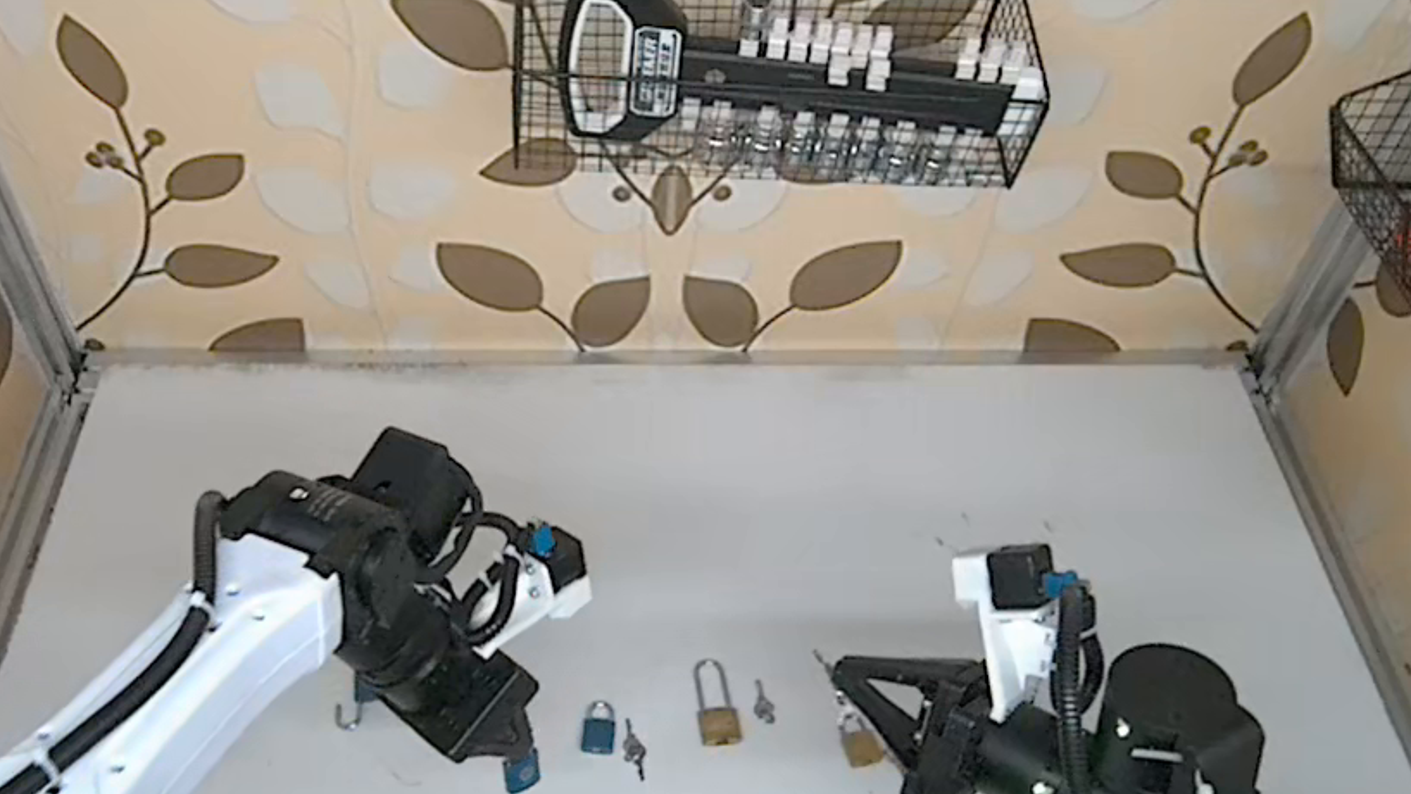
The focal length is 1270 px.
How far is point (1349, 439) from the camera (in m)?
1.188
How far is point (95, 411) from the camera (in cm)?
121.2
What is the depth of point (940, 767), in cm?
68.6
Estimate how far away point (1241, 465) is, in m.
1.149
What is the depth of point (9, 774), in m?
0.472
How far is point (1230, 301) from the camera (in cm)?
122.5
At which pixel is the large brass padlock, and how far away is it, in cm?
(720, 724), 97.3 cm
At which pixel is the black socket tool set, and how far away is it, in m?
(790, 95), 0.854 m
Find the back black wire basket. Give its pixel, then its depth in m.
(892, 38), 0.830 m
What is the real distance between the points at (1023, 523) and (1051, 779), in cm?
46.5
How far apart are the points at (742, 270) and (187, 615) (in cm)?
77.4
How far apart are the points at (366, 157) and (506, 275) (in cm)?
17.7
